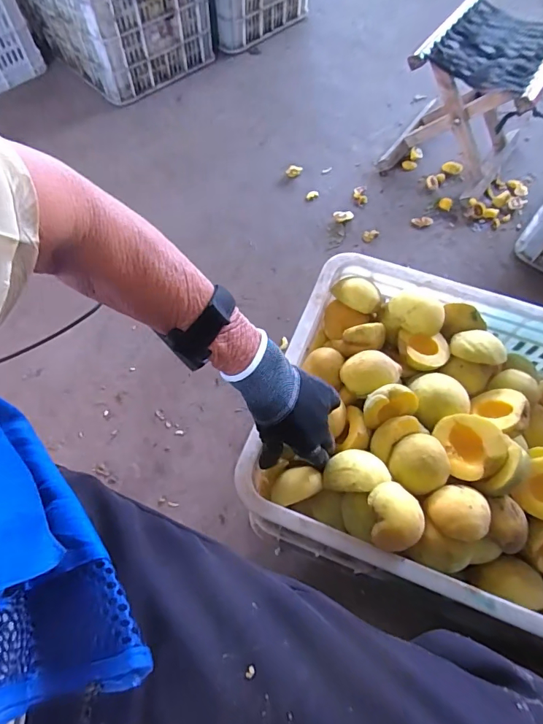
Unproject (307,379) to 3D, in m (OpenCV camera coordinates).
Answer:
(0.036, 0.017, 0.425)

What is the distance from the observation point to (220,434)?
0.740m

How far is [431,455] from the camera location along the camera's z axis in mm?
425

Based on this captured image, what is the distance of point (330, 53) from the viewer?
1255 mm

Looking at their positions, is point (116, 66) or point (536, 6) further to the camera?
point (536, 6)

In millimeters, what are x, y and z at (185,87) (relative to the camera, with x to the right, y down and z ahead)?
(-241, -763, 1199)

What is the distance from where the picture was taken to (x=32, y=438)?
31.4 centimetres

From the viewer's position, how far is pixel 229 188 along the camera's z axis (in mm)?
1061

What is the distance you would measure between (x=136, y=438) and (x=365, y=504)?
45.3 cm

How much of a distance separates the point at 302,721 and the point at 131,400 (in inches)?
24.46

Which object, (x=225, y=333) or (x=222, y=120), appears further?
(x=222, y=120)

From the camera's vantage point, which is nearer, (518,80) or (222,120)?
(518,80)

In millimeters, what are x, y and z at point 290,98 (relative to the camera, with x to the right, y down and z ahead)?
(50, -711, 1167)

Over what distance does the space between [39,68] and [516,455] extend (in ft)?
4.754

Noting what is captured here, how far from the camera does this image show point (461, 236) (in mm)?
962

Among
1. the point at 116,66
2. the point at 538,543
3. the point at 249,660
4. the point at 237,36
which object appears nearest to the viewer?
the point at 249,660

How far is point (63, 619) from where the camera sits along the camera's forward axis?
256mm

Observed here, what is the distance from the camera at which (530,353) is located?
0.592 m

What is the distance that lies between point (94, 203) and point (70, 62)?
3.980 feet

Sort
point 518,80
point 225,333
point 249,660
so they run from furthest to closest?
point 518,80 > point 225,333 > point 249,660

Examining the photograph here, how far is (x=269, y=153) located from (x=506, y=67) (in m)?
0.528

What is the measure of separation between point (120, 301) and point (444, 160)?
1.034 metres

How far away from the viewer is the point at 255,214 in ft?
3.271
